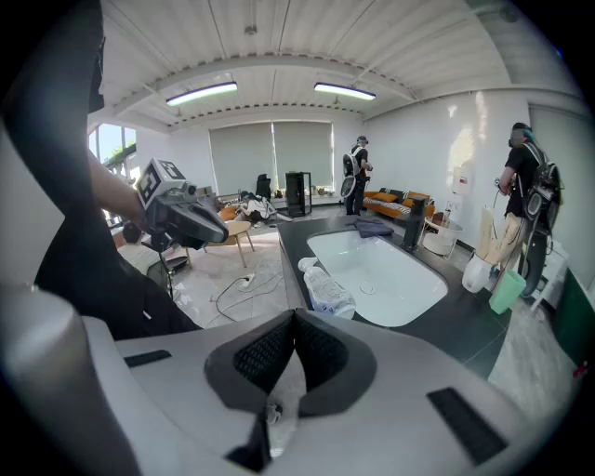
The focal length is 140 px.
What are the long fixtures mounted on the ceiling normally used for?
They are normally used to illuminate the room.

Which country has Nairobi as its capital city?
Kenya

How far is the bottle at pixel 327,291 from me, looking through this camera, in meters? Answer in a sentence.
Measured from the camera, the bottle at pixel 327,291 is 0.22 meters away.

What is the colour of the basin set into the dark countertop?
White

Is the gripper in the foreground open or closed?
The gripper appears to be closed, as its two dark fingers meet at the tips.

